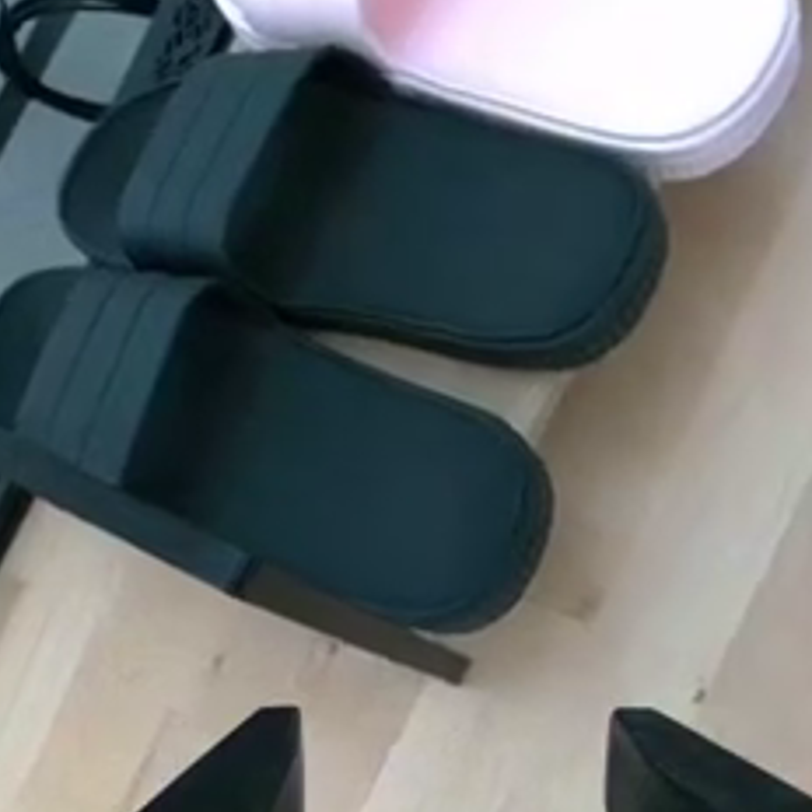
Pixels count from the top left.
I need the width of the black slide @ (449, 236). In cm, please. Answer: 8.5 centimeters.
